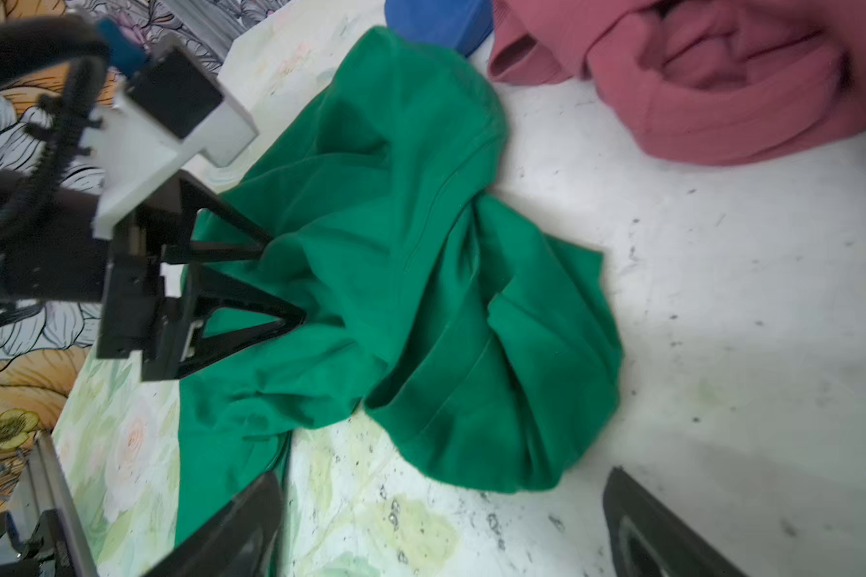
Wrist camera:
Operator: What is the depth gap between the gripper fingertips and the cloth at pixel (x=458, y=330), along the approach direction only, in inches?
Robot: 2.2in
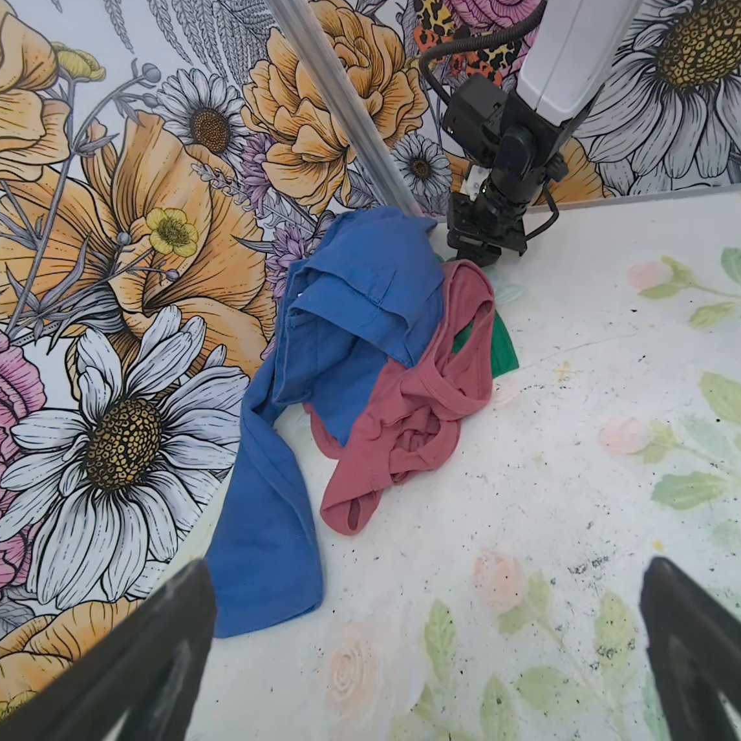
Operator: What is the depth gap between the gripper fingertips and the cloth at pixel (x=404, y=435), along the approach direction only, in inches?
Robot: 12.0in
